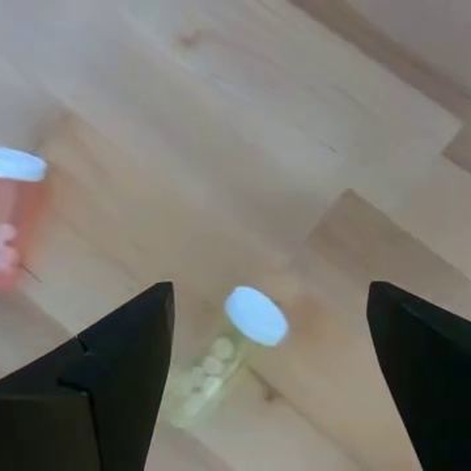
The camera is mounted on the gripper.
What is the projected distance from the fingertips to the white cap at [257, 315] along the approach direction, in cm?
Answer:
~5.0 centimetres
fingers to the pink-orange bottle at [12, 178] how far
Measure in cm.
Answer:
~13.6 centimetres
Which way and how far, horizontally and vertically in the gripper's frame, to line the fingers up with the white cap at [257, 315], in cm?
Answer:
left: 0.4 centimetres, then down: 3.5 centimetres
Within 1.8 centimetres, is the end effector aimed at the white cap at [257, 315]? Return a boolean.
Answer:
false
